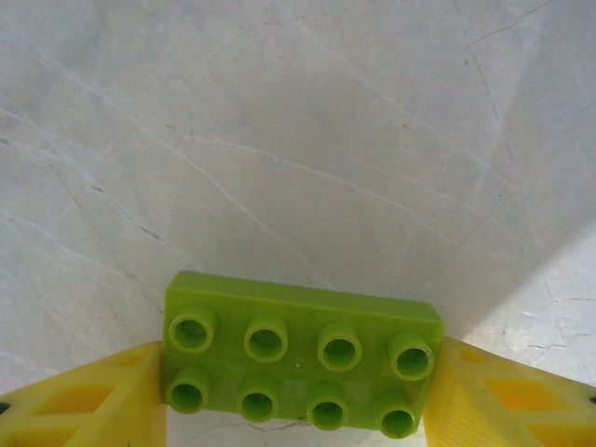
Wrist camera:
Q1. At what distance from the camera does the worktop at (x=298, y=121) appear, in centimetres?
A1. about 8.0 cm

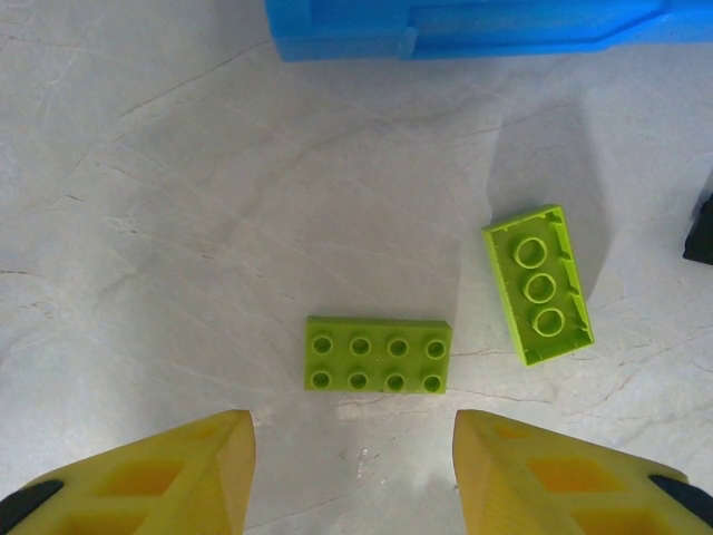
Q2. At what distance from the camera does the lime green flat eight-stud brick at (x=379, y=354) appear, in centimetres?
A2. about 18.9 cm

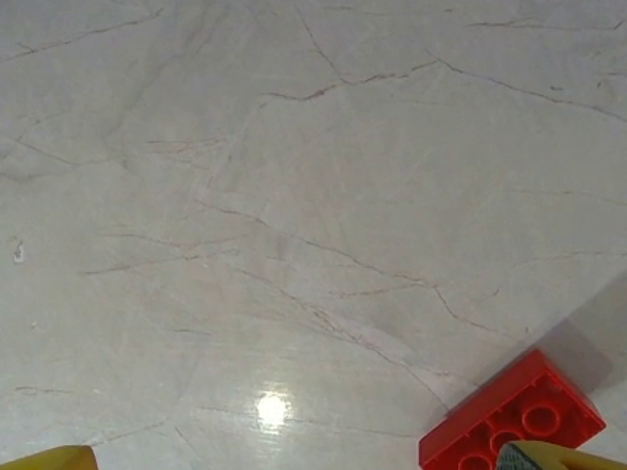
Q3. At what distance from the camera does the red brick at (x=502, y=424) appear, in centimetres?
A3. about 21.8 cm

